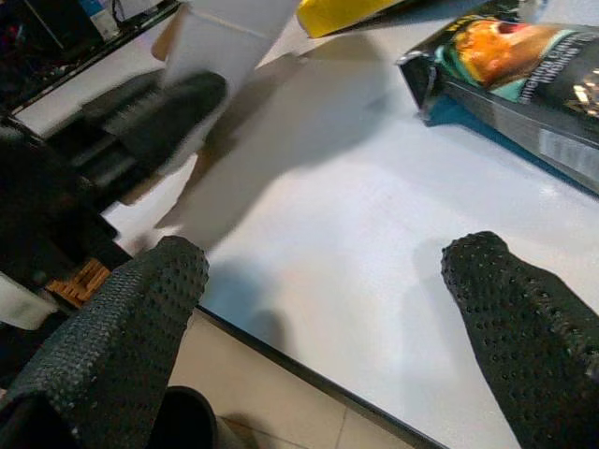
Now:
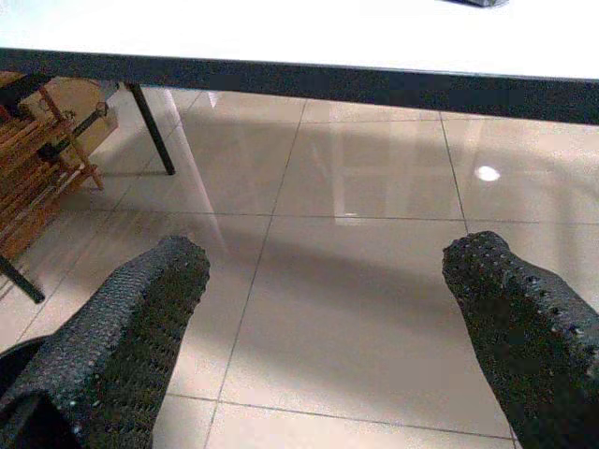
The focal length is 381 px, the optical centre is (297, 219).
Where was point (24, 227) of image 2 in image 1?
hidden
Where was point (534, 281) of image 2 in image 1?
on the gripper
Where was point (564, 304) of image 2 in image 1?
on the gripper
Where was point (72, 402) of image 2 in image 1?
on the gripper
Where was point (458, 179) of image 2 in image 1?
out of view
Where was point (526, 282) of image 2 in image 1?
on the gripper
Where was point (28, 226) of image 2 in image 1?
hidden
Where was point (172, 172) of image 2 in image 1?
hidden
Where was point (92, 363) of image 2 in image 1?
on the gripper
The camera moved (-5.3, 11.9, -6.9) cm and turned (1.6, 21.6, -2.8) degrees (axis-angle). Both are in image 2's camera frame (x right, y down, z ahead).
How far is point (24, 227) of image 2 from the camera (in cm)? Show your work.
Match in image 1: hidden, so can't triangulate
Depth by eye ≈ 111.3 cm
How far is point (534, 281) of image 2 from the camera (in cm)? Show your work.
Match in image 1: it moves with the camera, so can't triangulate
Depth by eye ≈ 7.2 cm
